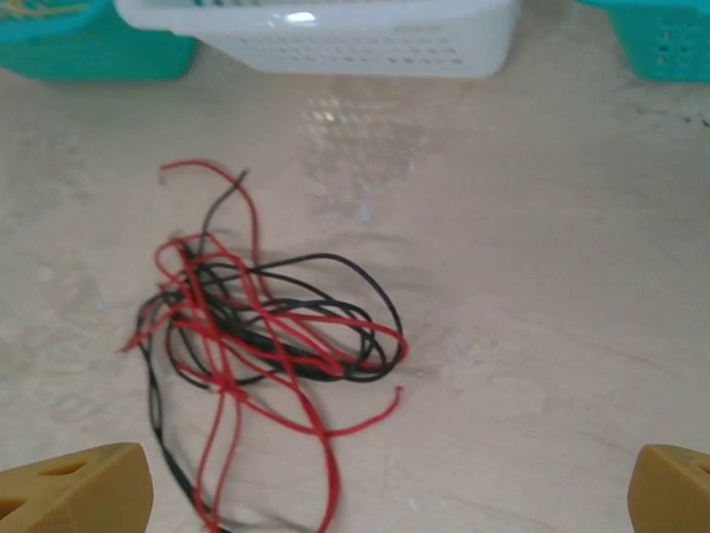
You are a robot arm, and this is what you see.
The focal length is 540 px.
Question: Determine whether a 10 in forward translation of the gripper leaves the fingertips short of the point level with the teal basket near 705,17.
[A] Yes [B] No
Answer: B

Question: Taking the white basket near 432,14 as reference, does the teal basket near 705,17 lie to the right or left of it in the picture?
[A] right [B] left
Answer: A

Question: Would going 3.3 in forward leave the gripper's fingertips short of the white basket near 432,14?
[A] No [B] Yes
Answer: B

